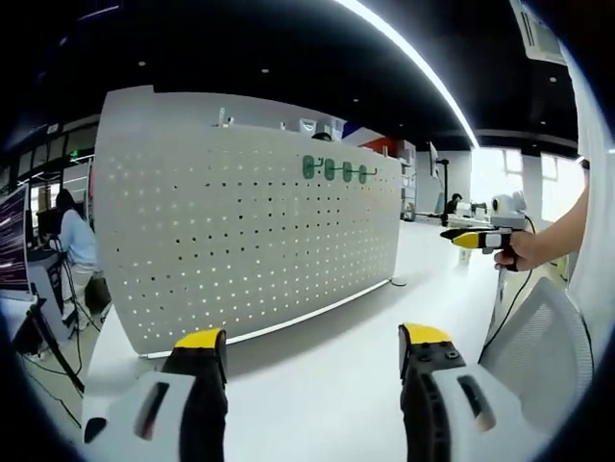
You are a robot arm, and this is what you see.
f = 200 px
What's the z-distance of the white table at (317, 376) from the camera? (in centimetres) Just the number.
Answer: 26.1
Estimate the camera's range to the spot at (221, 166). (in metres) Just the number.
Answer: 0.272
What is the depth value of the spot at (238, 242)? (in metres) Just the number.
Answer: 0.311
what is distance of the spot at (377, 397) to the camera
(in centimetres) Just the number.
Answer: 20.9
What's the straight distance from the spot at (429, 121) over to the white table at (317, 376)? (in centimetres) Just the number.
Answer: 494.8
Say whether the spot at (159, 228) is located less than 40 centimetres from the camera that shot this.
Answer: yes
